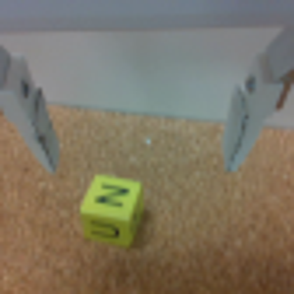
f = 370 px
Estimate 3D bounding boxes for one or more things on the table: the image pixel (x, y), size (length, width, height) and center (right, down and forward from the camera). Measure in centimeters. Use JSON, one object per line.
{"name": "yellow letter cube", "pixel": [110, 208], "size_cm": [3.8, 3.6, 3.5], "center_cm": [-2.4, 4.7, 26.8]}

